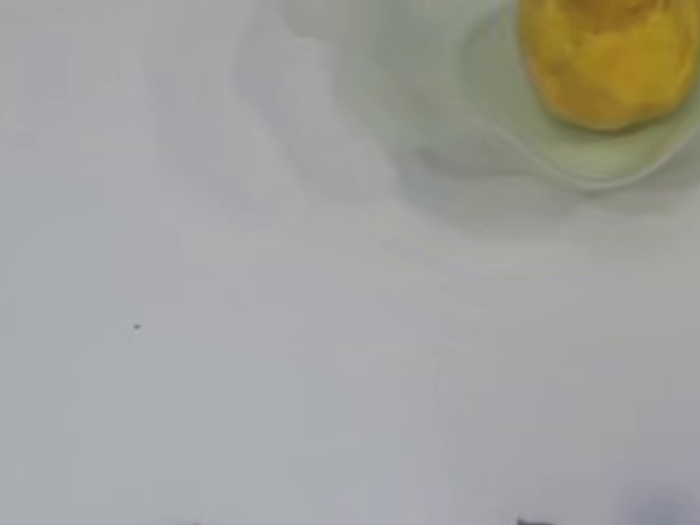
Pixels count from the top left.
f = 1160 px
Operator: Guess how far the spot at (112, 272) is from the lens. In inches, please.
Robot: About 16.9in from the camera.
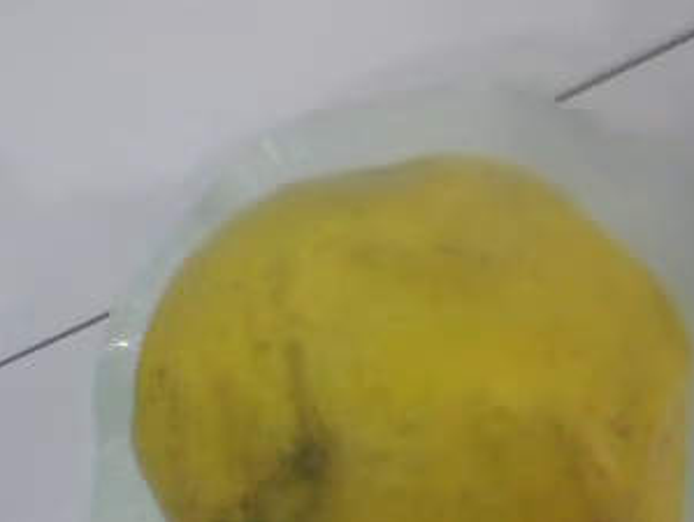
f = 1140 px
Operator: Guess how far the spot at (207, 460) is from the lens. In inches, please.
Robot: About 4.9in from the camera.
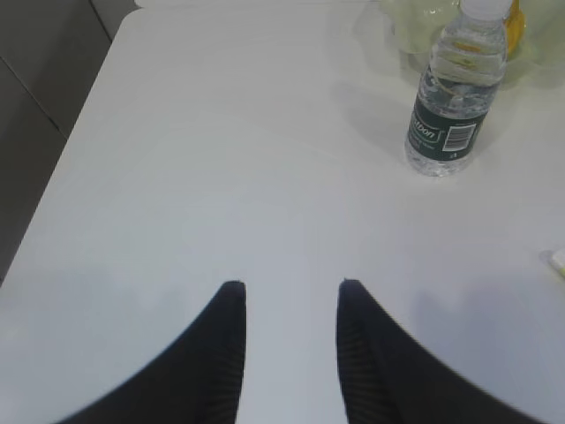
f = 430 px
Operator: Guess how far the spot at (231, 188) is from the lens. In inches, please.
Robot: About 16.5in from the camera.
